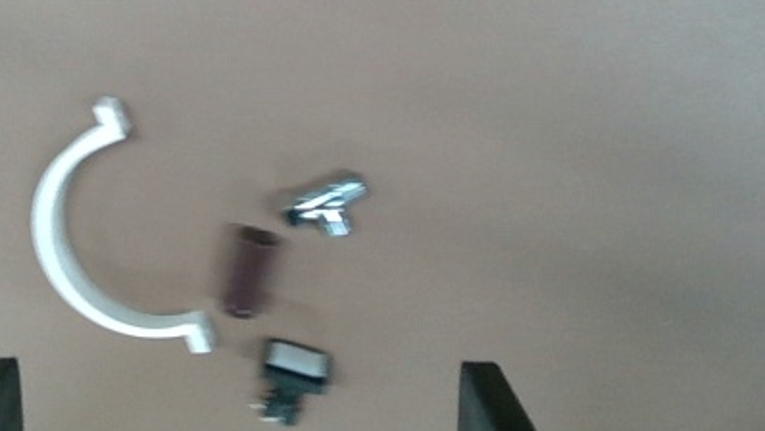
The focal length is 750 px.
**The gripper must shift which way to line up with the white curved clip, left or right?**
left

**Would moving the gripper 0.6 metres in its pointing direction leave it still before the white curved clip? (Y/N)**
N.

